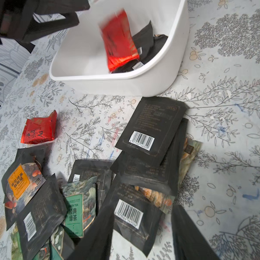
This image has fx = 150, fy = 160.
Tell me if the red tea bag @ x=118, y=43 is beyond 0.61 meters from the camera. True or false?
False
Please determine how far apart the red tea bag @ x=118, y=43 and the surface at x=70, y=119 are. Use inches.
Approx. 6.7 inches
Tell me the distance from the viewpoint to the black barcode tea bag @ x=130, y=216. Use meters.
Approx. 0.165 meters
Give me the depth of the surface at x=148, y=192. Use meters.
Approx. 0.164 meters
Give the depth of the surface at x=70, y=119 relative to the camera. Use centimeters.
Approx. 31.6 centimeters
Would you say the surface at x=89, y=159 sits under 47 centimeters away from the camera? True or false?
True
